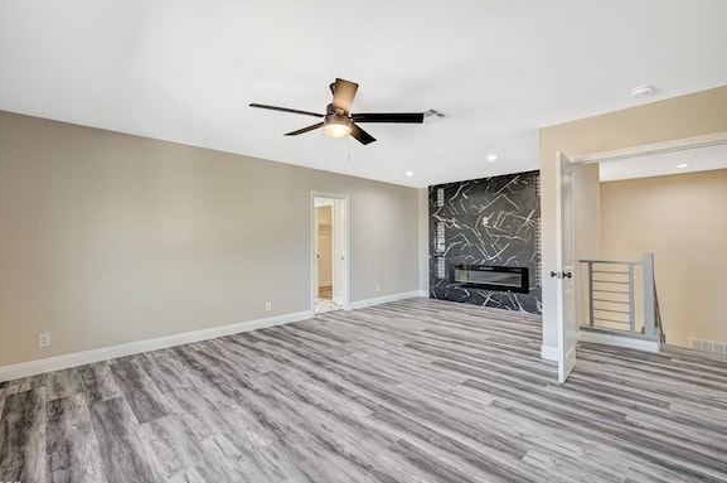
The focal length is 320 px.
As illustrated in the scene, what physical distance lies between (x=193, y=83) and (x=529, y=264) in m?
5.87

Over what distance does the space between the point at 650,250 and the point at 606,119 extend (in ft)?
14.9

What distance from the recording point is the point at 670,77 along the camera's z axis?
2.59 meters

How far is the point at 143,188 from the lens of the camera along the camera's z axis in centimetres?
380

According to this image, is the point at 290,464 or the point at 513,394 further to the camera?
the point at 513,394

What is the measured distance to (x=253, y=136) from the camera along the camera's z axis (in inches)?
153

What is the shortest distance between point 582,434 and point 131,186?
16.1 feet

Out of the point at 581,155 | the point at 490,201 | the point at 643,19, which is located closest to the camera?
the point at 643,19

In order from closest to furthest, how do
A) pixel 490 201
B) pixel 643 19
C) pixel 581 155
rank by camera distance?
pixel 643 19, pixel 581 155, pixel 490 201

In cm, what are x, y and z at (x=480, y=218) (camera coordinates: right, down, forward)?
(238, -47, 660)

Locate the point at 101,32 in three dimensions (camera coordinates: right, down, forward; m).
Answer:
(-1.62, -1.29, 1.90)

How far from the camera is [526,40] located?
2.08 meters

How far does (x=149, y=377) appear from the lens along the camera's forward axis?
3.07 metres

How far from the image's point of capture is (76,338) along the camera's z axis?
334cm

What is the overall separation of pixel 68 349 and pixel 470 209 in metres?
6.59

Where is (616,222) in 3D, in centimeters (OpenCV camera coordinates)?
(520, -40, 676)

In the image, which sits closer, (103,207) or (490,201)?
(103,207)

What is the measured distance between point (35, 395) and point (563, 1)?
4.81 metres

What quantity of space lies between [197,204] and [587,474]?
459 cm

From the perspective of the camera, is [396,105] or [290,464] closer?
[290,464]

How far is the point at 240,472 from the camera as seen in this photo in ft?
6.06

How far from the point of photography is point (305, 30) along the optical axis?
1.94m

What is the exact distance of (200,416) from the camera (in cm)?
241
